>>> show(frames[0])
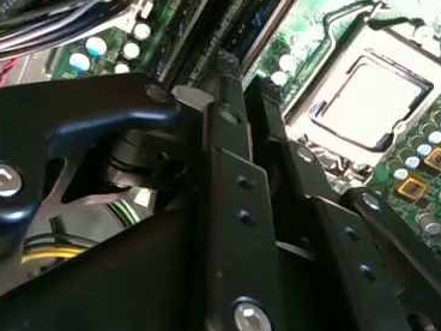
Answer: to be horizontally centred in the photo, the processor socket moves left.
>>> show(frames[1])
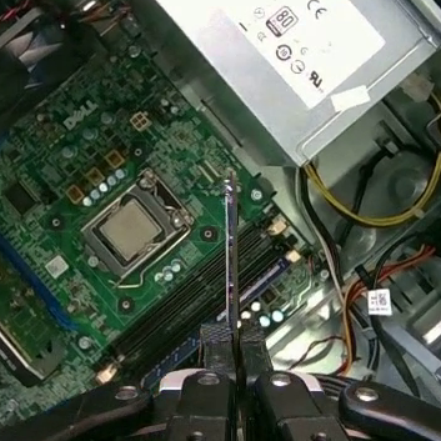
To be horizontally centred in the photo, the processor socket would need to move right.
